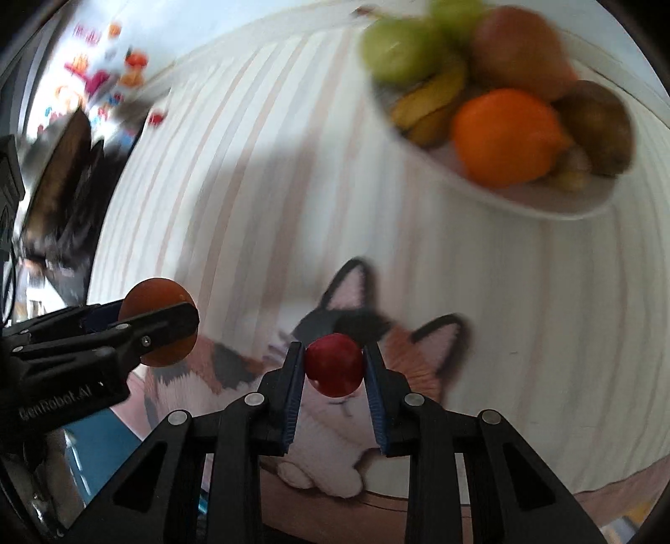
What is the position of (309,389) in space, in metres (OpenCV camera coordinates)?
(-0.015, 0.069, 0.160)

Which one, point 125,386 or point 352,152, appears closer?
point 125,386

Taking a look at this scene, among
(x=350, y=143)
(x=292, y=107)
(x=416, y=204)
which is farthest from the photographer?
(x=292, y=107)

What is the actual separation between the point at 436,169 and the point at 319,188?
85 mm

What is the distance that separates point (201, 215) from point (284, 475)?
0.233m

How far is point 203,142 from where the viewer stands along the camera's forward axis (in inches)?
9.34

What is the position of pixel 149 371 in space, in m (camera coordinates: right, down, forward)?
(-0.191, 0.091, 0.209)

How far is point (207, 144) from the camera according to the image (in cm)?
23.4

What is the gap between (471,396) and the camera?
0.430ft

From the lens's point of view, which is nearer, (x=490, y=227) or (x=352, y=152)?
(x=490, y=227)

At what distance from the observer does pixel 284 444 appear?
2.54 inches

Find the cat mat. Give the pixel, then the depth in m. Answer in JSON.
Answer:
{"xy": [398, 347], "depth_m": 0.150}

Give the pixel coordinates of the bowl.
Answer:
(557, 205)

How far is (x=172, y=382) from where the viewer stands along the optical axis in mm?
197

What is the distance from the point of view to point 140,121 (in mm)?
326

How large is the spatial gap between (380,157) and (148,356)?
8.01 inches

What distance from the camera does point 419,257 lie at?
154 millimetres

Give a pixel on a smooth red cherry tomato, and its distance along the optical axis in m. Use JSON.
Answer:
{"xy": [333, 370], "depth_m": 0.108}

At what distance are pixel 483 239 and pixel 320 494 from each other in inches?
8.31

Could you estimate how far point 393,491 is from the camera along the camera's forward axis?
13.1cm

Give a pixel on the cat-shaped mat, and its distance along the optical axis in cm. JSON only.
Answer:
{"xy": [234, 368], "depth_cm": 17.9}
